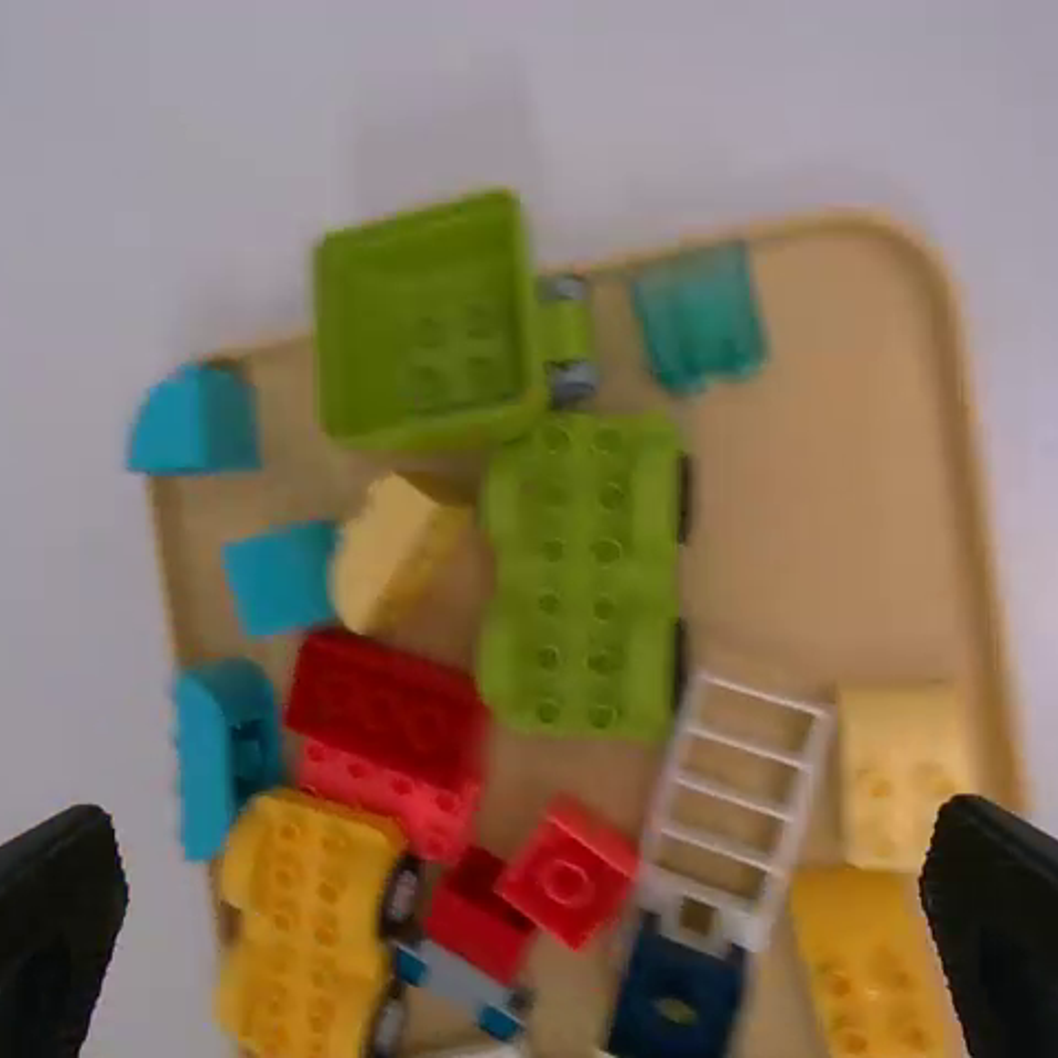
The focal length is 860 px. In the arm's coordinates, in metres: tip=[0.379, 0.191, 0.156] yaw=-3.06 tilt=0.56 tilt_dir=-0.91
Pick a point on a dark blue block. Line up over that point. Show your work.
Dark blue block: at (677, 999)
Going straight down, the gripper lands at: (713, 651)
Offset right in the picture ≈ -0.005 m
Offset up in the picture ≈ -0.088 m
Picture right, in the arm's axes = (cos(yaw), sin(yaw)) = (cos(-3.06), sin(-3.06)) = (-0.997, -0.082)
Picture up, in the arm's axes = (-sin(yaw), cos(yaw)) = (0.082, -0.997)
Move = offset right × picture right + offset up × picture up = -0.005 × (-0.997, -0.082) + (-0.088) × (0.082, -0.997) = (-0.002, 0.088) m
Target = tip + move = (0.379, 0.191) + (-0.002, 0.088) = (0.377, 0.279) m
Distance to move = √((-0.002)² + 0.088²) = 0.088 m
Already lined up (within 0.02 m)? 0.088 ≥ 0.02, so no
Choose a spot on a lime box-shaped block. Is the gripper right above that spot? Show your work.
Lime box-shaped block: at (426, 320)
Going straight down, the gripper lands at: (713, 651)
Offset right in the picture ≈ -0.080 m
Offset up in the picture ≈ 0.100 m
Picture right, in the arm's axes = (cos(yaw), sin(yaw)) = (cos(-3.06), sin(-3.06)) = (-0.997, -0.082)
Picture up, in the arm's axes = (-sin(yaw), cos(yaw)) = (0.082, -0.997)
Move = offset right × picture right + offset up × picture up = -0.080 × (-0.997, -0.082) + 0.100 × (0.082, -0.997) = (0.088, -0.093) m
Target = tip + move = (0.379, 0.191) + (0.088, -0.093) = (0.467, 0.098) m
Distance to move = √(0.088² + (-0.093)²) = 0.128 m
Lined up (within 0.02 m)? 0.128 ≥ 0.02, so no
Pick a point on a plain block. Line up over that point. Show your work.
Plain block: at (904, 772)
Going straight down, the gripper lands at: (713, 651)
Offset right in the picture ≈ 0.053 m
Offset up in the picture ≈ -0.029 m
Picture right, in the arm's axes = (cos(yaw), sin(yaw)) = (cos(-3.06), sin(-3.06)) = (-0.997, -0.082)
Picture up, in the arm's axes = (-sin(yaw), cos(yaw)) = (0.082, -0.997)
Move = offset right × picture right + offset up × picture up = 0.053 × (-0.997, -0.082) + (-0.029) × (0.082, -0.997) = (-0.055, 0.025) m
Target = tip + move = (0.379, 0.191) + (-0.055, 0.025) = (0.324, 0.216) m
Distance to move = √((-0.055)² + 0.025²) = 0.060 m
Already lined up (within 0.02 m)? 0.060 ≥ 0.02, so no
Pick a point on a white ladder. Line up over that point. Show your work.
White ladder: at (735, 772)
Going straight down, the gripper lands at: (713, 651)
Offset right in the picture ≈ 0.007 m
Offset up in the picture ≈ -0.036 m
Picture right, in the arm's axes = (cos(yaw), sin(yaw)) = (cos(-3.06), sin(-3.06)) = (-0.997, -0.082)
Picture up, in the arm's axes = (-sin(yaw), cos(yaw)) = (0.082, -0.997)
Move = offset right × picture right + offset up × picture up = 0.007 × (-0.997, -0.082) + (-0.036) × (0.082, -0.997) = (-0.010, 0.035) m
Target = tip + move = (0.379, 0.191) + (-0.010, 0.035) = (0.369, 0.226) m
Distance to move = √((-0.010)² + 0.035²) = 0.036 m
Already lined up (within 0.02 m)? 0.036 ≥ 0.02, so no
